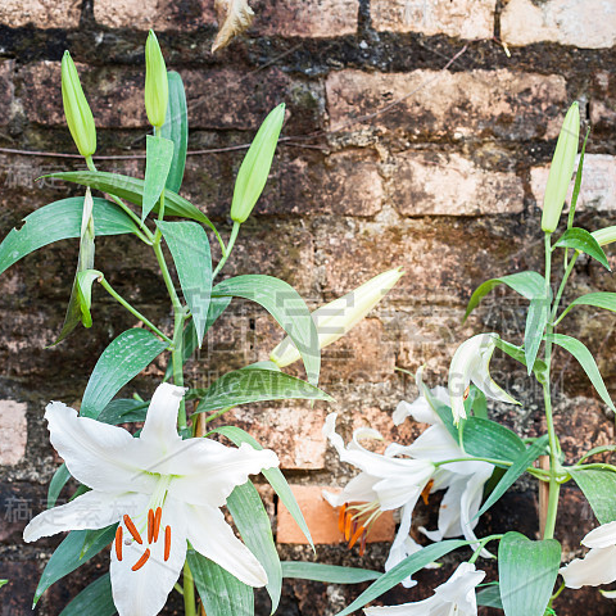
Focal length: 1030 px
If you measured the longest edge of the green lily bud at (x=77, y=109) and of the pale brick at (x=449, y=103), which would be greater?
the pale brick

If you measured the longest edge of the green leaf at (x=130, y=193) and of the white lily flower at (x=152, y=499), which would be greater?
the white lily flower

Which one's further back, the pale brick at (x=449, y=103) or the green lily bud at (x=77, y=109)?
the pale brick

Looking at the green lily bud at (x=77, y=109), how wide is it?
0.8 inches

